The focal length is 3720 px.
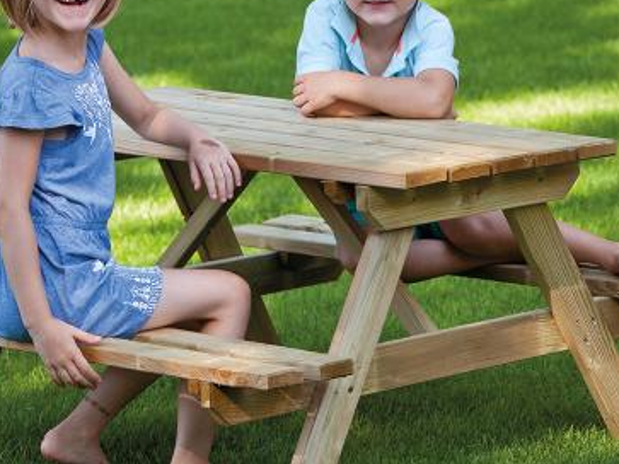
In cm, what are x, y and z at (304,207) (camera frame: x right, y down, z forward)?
(-2, -9, 1364)

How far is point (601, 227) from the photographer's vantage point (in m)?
12.8

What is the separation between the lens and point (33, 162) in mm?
8087

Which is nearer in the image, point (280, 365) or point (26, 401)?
point (280, 365)

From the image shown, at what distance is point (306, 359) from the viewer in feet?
25.6

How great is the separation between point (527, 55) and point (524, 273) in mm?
8379

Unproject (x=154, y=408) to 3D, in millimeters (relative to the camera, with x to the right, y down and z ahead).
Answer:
(-413, 470, 9905)

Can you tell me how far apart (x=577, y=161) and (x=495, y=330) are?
468 millimetres

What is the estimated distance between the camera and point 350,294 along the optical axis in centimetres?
825

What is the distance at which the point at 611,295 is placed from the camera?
30.7 ft

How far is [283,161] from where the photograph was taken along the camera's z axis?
8369 mm

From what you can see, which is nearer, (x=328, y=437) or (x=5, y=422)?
(x=328, y=437)

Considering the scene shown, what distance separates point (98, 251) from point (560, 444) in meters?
1.44

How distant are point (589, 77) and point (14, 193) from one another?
9030 mm

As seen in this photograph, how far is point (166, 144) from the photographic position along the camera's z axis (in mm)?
8987

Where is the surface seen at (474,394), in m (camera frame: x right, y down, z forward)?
(0.45, 0.44, 10.06)

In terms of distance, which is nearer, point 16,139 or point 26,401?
point 16,139

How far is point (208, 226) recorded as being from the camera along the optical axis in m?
9.63

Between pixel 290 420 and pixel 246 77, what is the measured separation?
755 cm

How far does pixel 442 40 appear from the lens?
9430 millimetres

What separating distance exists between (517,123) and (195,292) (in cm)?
708
